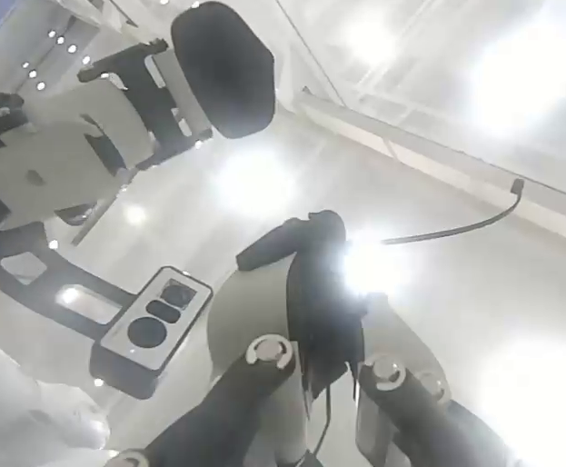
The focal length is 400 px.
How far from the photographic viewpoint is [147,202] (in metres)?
6.286

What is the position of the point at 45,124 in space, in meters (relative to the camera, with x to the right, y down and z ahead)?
(-0.089, -0.041, 0.176)

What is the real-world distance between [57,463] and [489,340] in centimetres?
423.2

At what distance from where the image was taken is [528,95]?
386.8 centimetres

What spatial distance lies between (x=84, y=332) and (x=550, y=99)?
4.610 meters

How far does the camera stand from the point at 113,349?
205 mm

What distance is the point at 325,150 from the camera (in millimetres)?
5576

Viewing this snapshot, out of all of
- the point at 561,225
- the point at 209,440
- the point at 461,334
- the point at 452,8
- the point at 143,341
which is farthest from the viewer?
the point at 452,8

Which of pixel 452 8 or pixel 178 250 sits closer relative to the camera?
pixel 452 8

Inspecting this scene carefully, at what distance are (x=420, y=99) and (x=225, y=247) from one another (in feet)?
10.033

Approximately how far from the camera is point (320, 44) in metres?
5.751

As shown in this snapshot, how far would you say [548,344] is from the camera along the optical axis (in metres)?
3.564

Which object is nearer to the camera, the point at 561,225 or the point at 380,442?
the point at 380,442

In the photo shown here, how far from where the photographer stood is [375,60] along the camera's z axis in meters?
5.435

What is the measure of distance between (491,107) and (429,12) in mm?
1615

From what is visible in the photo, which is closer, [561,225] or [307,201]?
[561,225]

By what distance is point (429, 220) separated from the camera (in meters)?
4.466

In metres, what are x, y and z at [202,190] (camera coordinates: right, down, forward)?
(-1.075, -0.569, 6.015)

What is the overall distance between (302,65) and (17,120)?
6324 mm

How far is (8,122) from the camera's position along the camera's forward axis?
0.171 metres

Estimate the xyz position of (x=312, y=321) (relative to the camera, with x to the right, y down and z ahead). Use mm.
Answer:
(9, 25, 112)

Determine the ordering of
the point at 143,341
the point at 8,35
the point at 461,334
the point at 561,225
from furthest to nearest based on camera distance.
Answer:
the point at 8,35 > the point at 461,334 > the point at 561,225 > the point at 143,341

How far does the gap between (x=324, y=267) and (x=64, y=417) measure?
61.7 cm
